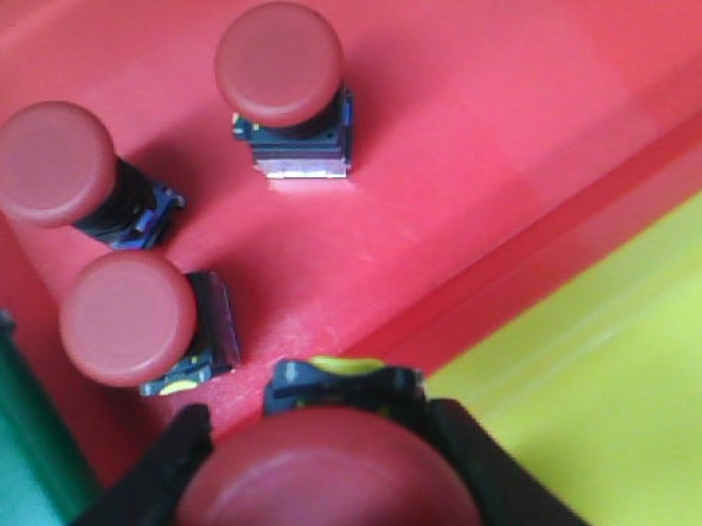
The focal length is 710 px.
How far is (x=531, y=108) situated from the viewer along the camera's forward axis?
279mm

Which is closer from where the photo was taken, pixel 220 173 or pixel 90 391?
pixel 90 391

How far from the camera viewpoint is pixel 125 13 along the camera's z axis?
294 millimetres

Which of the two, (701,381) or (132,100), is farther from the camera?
(132,100)

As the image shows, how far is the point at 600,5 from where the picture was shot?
28.5 centimetres

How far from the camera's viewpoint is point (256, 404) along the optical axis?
26.5cm

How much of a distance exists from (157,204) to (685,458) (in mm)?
206

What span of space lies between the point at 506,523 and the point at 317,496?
0.82 inches

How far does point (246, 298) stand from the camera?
27.2 centimetres

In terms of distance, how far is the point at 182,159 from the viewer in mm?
282

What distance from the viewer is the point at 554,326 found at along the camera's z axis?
23.9cm

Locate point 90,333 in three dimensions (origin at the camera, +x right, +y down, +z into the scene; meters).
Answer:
(-0.072, 0.020, 0.196)

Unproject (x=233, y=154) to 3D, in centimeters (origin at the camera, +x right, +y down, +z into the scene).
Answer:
(-4.7, -4.3, 28.2)

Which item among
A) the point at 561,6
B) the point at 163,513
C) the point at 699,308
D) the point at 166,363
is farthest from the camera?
the point at 561,6

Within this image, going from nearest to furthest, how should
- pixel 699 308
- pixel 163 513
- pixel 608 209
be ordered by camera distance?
1. pixel 163 513
2. pixel 608 209
3. pixel 699 308

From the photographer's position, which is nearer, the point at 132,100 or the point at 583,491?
the point at 583,491

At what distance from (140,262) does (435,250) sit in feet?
0.38

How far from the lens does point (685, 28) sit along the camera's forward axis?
0.924ft

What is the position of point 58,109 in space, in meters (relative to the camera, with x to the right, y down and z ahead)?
(-0.087, -0.045, 0.209)

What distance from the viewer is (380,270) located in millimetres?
271

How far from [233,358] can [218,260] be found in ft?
0.14

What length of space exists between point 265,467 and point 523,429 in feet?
0.64

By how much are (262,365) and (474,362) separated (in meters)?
0.08
